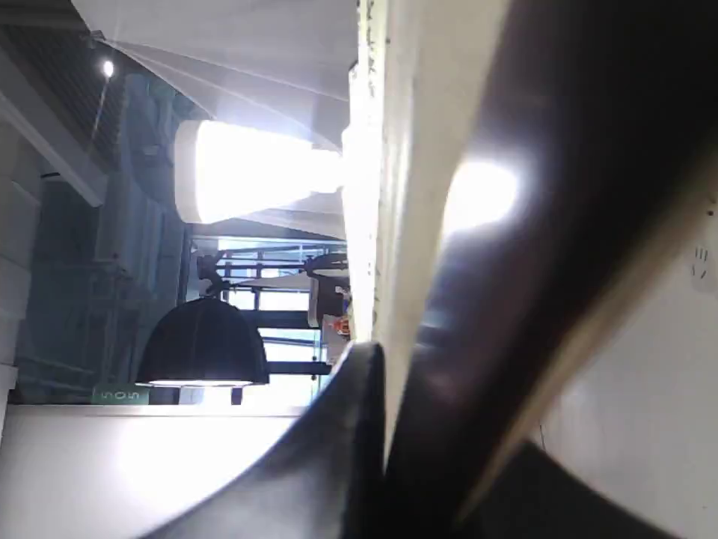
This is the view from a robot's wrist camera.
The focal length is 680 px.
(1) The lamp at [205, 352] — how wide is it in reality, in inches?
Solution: 28.0
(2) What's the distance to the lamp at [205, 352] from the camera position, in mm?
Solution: 4196
